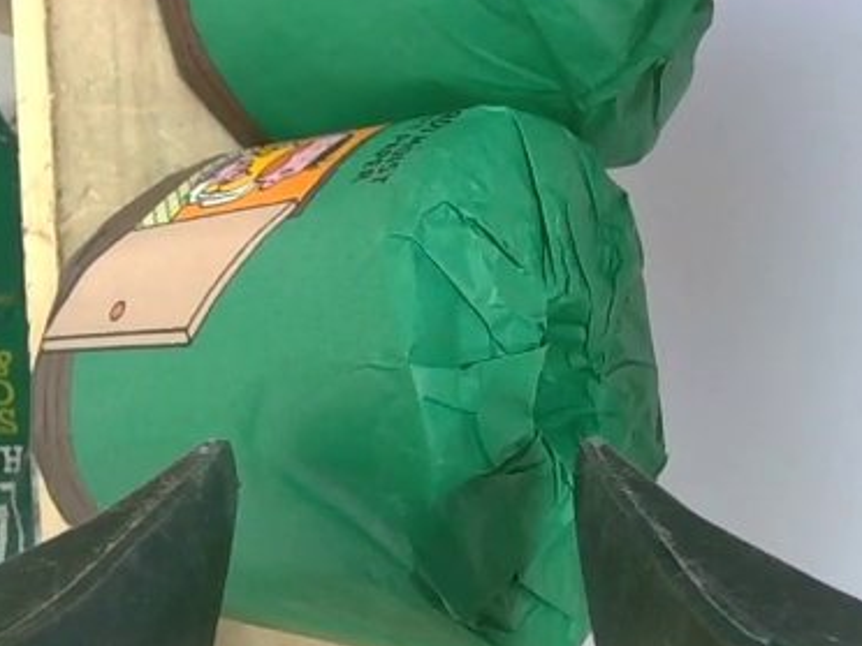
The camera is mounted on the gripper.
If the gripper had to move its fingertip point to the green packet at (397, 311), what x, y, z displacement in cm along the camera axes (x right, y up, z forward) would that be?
0.0, 2.4, 0.1

